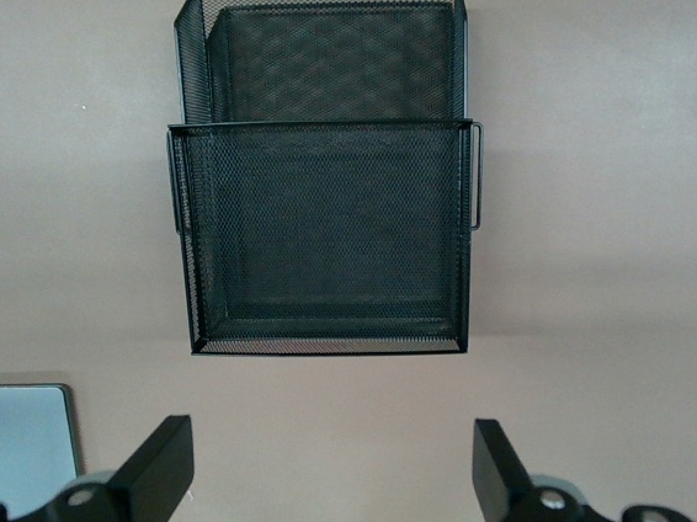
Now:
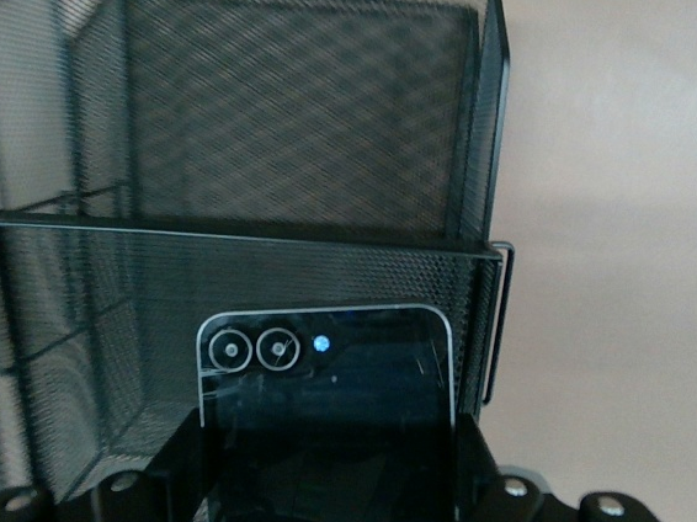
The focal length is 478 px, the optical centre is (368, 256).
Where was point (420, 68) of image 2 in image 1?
[417, 43]
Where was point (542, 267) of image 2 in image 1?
[515, 171]
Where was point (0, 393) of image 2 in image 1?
[188, 241]
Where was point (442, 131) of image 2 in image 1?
[436, 83]
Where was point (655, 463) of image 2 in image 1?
[620, 315]
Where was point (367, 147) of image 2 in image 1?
[387, 98]
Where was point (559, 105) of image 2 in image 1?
[512, 58]
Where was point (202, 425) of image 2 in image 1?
on the gripper
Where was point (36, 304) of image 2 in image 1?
[200, 194]
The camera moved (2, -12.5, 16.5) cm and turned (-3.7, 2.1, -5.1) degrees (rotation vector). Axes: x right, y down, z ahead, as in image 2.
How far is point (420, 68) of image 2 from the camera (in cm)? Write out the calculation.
Same point in image 1: (417, 43)
Lens distortion: small
Corrected for the turn = (417, 43) rotated by (3.7, -2.1, 5.1) degrees = (421, 10)
Parallax in y = 10 − 68 = -58 px
Pixels from centre = 10 − 256 = -246 px
Depth = (focal length × move down − pixels from centre × move ahead) ÷ parallax = (478 × (-12.5) − (-246) × 16.5) ÷ (-58) = (-5975 − (-4059)) ÷ (-58) = -1916 ÷ (-58) = 33.0 cm
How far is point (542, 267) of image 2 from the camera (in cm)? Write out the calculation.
Same point in image 1: (515, 171)
Lens distortion: small
Corrected for the turn = (515, 171) rotated by (3.7, -2.1, 5.1) degrees = (506, 153)
Parallax in y = 153 − 267 = -114 px
Pixels from centre = 153 − 256 = -103 px
Depth = (focal length × move down − pixels from centre × move ahead) ÷ parallax = (478 × (-12.5) − (-103) × 16.5) ÷ (-114) = (-5975 − (-1699.5)) ÷ (-114) = -4275.5 ÷ (-114) = 37.5 cm
